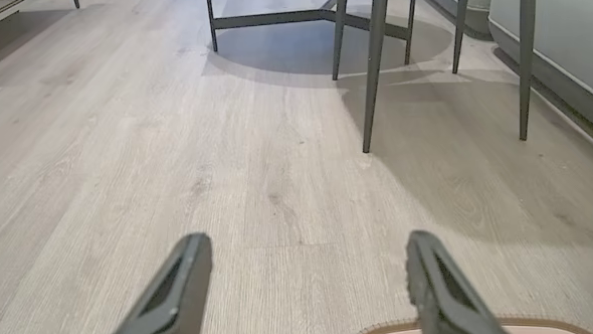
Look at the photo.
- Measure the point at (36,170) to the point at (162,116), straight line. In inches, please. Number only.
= 13.7
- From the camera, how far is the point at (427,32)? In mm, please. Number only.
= 1890
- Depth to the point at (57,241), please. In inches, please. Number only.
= 36.6
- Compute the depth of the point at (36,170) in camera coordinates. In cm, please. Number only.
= 115.7
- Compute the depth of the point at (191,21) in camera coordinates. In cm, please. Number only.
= 220.1
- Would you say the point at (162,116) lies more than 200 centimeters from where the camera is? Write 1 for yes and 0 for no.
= 0
